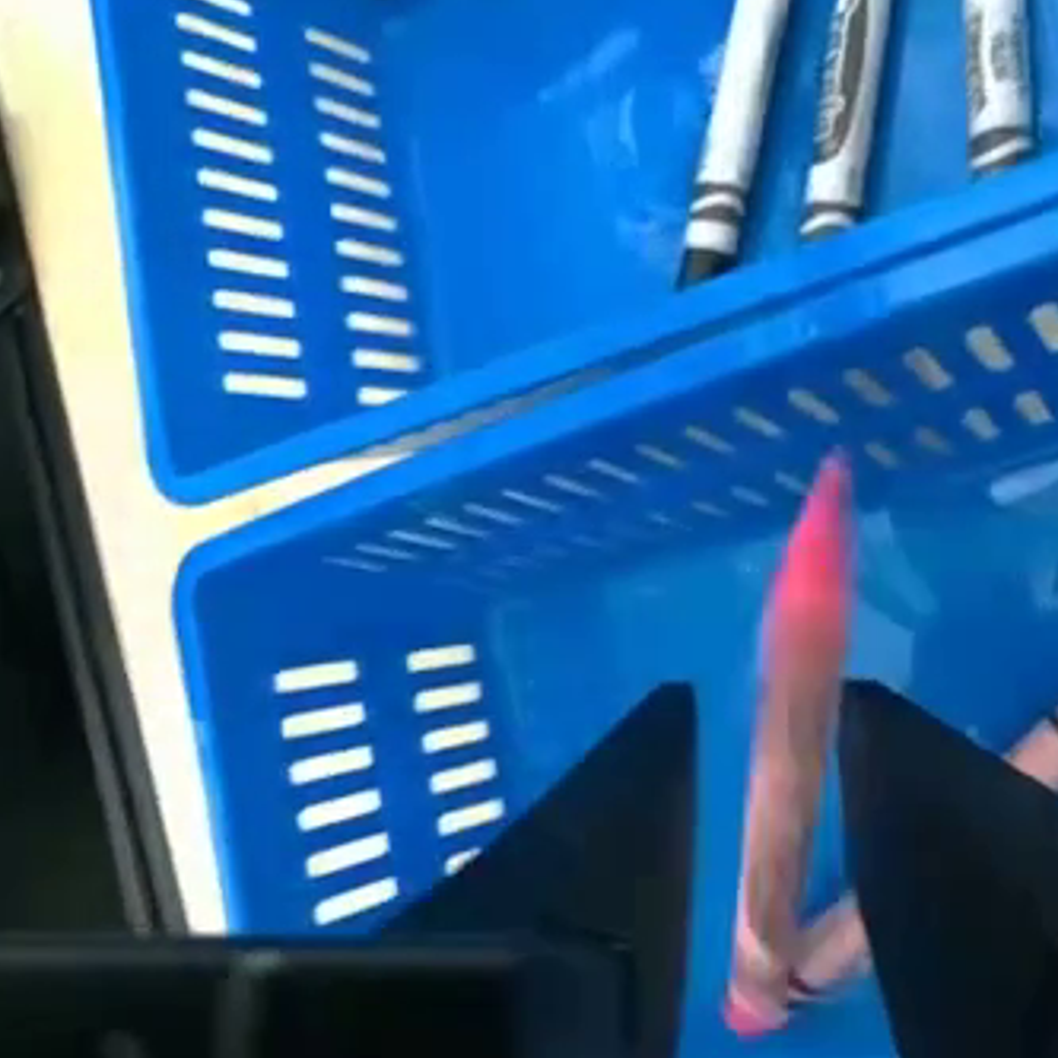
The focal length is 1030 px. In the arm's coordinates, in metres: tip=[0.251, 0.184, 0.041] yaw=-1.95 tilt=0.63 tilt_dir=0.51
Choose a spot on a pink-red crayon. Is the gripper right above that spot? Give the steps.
Pink-red crayon: pixel (760, 964)
Spot straight below the gripper: (916, 672)
Gap right in the picture ≈ -0.017 m
Gap up in the picture ≈ -0.040 m
Picture right, in the arm's axes = (cos(yaw), sin(yaw)) = (cos(-1.95), sin(-1.95)) = (-0.370, -0.929)
Picture up, in the arm's axes = (-sin(yaw), cos(yaw)) = (0.929, -0.370)
Move = gap right × picture right + gap up × picture up = -0.017 × (-0.370, -0.929) + (-0.040) × (0.929, -0.370) = (-0.031, 0.031) m
Target = tip + move = (0.251, 0.184) + (-0.031, 0.031) = (0.220, 0.215) m
Length of the move = √((-0.031)² + 0.031²) = 0.044 m
Lined up (within 0.02 m)? 0.044 ≥ 0.02, so no
